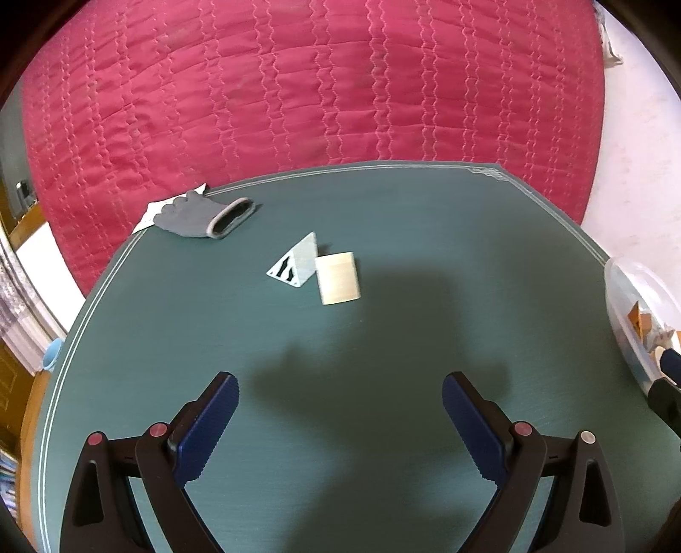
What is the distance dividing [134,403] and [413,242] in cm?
30.4

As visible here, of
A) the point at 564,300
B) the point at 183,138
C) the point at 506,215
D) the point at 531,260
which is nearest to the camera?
the point at 564,300

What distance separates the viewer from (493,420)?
0.237 ft

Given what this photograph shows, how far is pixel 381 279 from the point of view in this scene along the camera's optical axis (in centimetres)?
22.9

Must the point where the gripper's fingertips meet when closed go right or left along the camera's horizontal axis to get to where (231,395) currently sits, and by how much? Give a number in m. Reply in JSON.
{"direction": "left", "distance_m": 0.048}

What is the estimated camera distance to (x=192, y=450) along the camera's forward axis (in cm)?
6.3

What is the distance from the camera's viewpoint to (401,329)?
7.49 inches

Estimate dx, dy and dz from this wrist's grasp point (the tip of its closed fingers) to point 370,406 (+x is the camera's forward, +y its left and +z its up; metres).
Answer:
(0.020, -0.018, -0.031)

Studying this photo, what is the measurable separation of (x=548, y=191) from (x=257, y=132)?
76.1 cm

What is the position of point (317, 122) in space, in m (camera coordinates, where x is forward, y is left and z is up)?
(0.408, 0.046, 0.329)

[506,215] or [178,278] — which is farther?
[506,215]

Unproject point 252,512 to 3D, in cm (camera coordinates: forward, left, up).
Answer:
(10.5, 5.1, -12.0)

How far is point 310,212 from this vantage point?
325mm

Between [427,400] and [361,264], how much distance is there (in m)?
0.14

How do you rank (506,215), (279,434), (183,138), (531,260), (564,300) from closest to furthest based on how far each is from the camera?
(279,434) → (564,300) → (531,260) → (506,215) → (183,138)

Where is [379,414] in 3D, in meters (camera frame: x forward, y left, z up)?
(0.147, -0.022, -0.070)

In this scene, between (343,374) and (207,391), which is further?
(343,374)

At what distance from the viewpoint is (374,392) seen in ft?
0.52

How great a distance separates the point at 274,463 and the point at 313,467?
0.93 inches

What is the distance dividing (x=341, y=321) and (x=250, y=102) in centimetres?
44.0

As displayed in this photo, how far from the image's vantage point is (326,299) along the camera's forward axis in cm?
21.1

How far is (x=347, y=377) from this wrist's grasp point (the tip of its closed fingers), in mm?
39

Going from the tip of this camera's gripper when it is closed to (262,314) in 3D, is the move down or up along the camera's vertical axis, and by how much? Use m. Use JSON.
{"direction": "up", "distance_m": 0.022}

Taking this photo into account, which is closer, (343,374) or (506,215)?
(343,374)

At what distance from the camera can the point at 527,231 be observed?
0.917 ft

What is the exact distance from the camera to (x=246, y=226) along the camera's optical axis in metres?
0.32

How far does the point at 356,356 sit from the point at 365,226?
169 millimetres
